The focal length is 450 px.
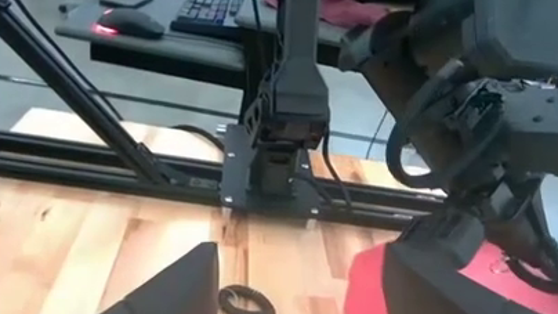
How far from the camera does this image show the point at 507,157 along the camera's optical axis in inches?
10.93

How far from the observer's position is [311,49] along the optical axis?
1.605 feet

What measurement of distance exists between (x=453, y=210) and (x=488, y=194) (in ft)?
0.08

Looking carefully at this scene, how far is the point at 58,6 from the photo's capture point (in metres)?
3.83

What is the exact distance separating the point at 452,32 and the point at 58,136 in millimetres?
534

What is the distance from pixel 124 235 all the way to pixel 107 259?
0.132 ft

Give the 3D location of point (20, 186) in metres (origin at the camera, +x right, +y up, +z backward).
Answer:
(-0.304, -0.034, -0.512)

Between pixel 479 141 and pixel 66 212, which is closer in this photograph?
pixel 479 141

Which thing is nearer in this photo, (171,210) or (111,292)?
(111,292)

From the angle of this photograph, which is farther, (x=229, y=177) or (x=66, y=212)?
(x=229, y=177)

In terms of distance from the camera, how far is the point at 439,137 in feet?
0.98

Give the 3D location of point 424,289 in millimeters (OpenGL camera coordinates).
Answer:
(27, -25, -84)

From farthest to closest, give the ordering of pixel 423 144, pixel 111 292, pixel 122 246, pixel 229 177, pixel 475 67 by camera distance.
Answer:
pixel 229 177 → pixel 122 246 → pixel 111 292 → pixel 423 144 → pixel 475 67

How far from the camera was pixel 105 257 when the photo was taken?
0.44 m

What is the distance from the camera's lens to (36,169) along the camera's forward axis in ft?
1.72

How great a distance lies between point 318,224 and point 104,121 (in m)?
0.28

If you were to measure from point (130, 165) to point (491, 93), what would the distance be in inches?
15.56

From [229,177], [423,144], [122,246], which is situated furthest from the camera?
[229,177]

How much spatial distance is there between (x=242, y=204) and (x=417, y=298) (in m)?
0.46

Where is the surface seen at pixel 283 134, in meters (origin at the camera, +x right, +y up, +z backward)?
(0.005, 0.024, -0.507)

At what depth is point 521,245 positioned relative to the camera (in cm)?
31.6

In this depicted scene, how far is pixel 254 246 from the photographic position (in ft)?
1.66

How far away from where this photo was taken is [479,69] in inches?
9.27
